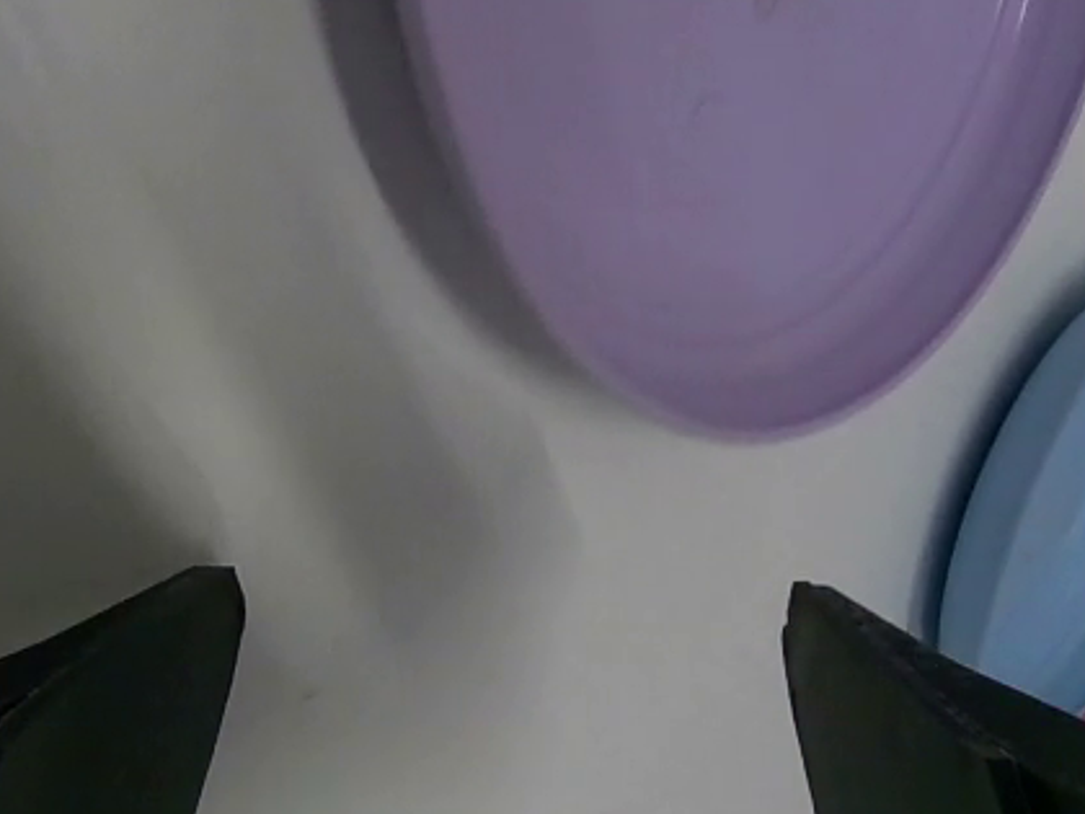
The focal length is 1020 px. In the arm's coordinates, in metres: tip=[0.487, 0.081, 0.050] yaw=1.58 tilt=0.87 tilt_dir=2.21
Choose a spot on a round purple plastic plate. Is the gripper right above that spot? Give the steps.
Round purple plastic plate: pixel (755, 102)
Where the gripper would land: (371, 525)
Offset right in the picture: about 0.092 m
Offset up in the picture: about 0.065 m
Picture right, in the arm's axes = (cos(yaw), sin(yaw)) = (cos(1.58), sin(1.58)) = (-0.009, 1.000)
Picture up, in the arm's axes = (-sin(yaw), cos(yaw)) = (-1.000, -0.009)
Move = offset right * picture right + offset up * picture up = 0.092 * (-0.009, 1.000) + 0.065 * (-1.000, -0.009) = (-0.066, 0.091) m
New position = tip + move = (0.487, 0.081) + (-0.066, 0.091) = (0.421, 0.172) m
Length of the move = sqrt((-0.066)^2 + 0.091^2) = 0.112 m
Lined up (within 0.02 m)? 0.112 >= 0.02, so no
